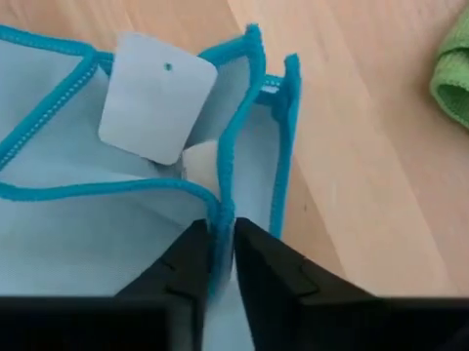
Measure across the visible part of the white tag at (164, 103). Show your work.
Actual span ≈ 3.5 cm
Endpoints: (110, 82), (197, 116)
Apparent span = √((197 - 110)² + (116 - 82)²) = 93 px
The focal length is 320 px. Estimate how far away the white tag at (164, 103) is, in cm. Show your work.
Distance from the camera = focal length × actual span / apparent span = 320 × 3.5 / 93 = 12.0 cm
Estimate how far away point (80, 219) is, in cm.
13.6
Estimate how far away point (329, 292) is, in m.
0.059
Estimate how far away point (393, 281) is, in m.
0.148
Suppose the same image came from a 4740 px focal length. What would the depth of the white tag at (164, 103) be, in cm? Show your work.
Distance from the camera = focal length × actual span / apparent span = 4740 × 3.5 / 93 = 178.4 cm
